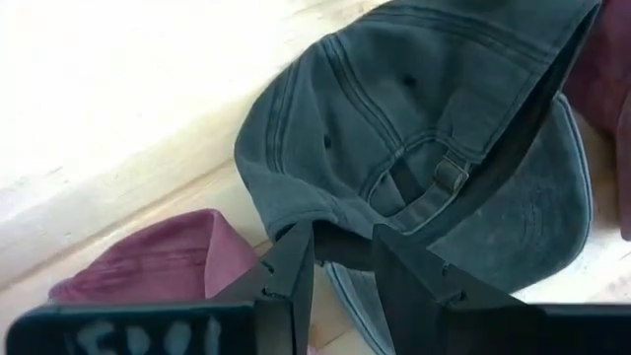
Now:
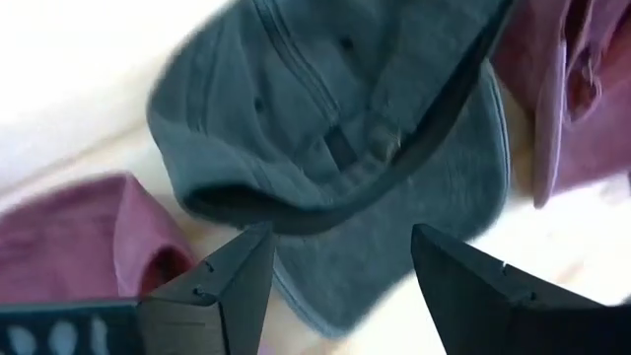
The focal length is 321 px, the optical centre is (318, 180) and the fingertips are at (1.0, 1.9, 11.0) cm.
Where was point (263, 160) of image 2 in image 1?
[334, 196]
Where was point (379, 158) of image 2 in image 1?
[446, 190]
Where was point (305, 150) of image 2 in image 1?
[371, 184]
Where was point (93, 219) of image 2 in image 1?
[183, 251]
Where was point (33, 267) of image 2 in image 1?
[133, 294]
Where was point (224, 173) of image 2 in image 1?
[306, 209]
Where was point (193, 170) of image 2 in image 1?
[278, 206]
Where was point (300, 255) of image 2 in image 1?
[372, 288]
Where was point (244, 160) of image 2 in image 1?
[322, 197]
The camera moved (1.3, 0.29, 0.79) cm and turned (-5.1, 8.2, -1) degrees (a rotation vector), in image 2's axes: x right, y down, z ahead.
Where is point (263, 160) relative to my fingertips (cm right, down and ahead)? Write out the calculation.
Match in image 1: (334, 196)
Lens distortion: small
Without the rotation = (334, 196) rotated by (5.1, -8.2, 1) degrees = (288, 167)
Shift in x = 288 − 263 = 25 px
Pixels from centre = 288 − 318 = -30 px
Depth = (focal length × move right − pixels from centre × move ahead) ÷ shift = (321 × 1.3 − (-30) × 0.79) ÷ 25 = (417.3 − (-23.7)) ÷ 25 = 441 ÷ 25 = 17.6 cm
Right of the camera = (x − centre x) × depth ÷ focal length = (263 − 318) × 17.6 ÷ 321 = -3.0 cm
Down from the camera = (y − centre y) × depth ÷ focal length = (160 − 180) × 17.6 ÷ 321 = -1.1 cm
From the fingertips = (right, down, depth) − fingertips = (-3.0, -1.1, 17.6) − (1.0, 1.9, 11.0) = (-4.0, -3.0, 6.6) cm
Would the fingertips close on that exact spot? no
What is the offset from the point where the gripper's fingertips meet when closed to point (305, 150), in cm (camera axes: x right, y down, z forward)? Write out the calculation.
Match in image 1: (371, 184)
Lens distortion: small
Without the rotation = (371, 184) rotated by (5.1, -8.2, 1) degrees = (325, 156)
Shift in x = 325 − 305 = 20 px
Pixels from centre = 325 − 318 = 7 px
Depth = (focal length × move right − pixels from centre × move ahead) ÷ shift = (321 × 1.3 − 7 × 0.79) ÷ 20 = (417.3 − 5.53) ÷ 20 = 411.77 ÷ 20 = 20.6 cm
Right of the camera = (x − centre x) × depth ÷ focal length = (305 − 318) × 20.6 ÷ 321 = -0.8 cm
Down from the camera = (y − centre y) × depth ÷ focal length = (150 − 180) × 20.6 ÷ 321 = -1.9 cm
From the fingertips = (right, down, depth) − fingertips = (-0.8, -1.9, 20.6) − (1.0, 1.9, 11.0) = (-1.8, -3.8, 9.6) cm
Would the fingertips close on that exact spot? no
